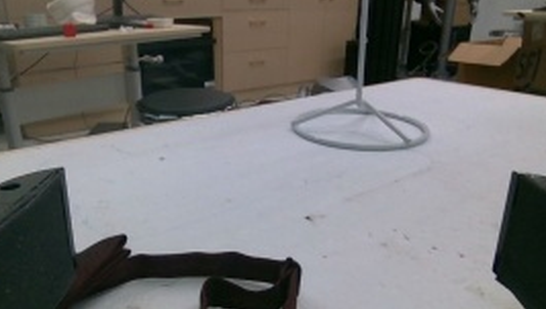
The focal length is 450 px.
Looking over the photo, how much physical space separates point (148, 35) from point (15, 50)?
46.4 centimetres

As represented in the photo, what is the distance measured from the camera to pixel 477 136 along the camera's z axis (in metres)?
0.455

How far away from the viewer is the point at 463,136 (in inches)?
17.90

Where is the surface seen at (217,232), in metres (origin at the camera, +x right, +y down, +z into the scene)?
(-0.034, 0.047, 0.266)

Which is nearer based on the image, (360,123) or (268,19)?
(360,123)

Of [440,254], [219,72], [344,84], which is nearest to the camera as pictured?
[440,254]

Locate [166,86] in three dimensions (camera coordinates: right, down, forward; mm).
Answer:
(-709, -447, 2911)

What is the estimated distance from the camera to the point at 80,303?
19.9 cm

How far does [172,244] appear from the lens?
0.825ft

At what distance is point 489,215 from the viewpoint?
0.296m

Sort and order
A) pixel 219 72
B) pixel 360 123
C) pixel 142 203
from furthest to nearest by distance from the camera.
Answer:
pixel 219 72 → pixel 360 123 → pixel 142 203

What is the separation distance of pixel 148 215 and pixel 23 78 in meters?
2.412

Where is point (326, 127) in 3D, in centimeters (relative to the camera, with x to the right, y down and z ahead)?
(5.5, -2.8, 47.6)

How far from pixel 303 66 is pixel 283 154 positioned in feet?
10.146

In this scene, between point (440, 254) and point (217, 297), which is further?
point (440, 254)

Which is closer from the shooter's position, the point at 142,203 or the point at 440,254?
the point at 440,254

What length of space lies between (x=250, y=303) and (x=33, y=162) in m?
0.262

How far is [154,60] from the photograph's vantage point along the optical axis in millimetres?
2368

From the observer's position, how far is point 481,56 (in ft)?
7.077

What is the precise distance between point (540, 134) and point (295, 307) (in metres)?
0.389

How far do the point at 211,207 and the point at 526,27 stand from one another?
7.530ft

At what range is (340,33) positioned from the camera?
3510 millimetres

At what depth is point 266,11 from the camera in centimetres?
309.1
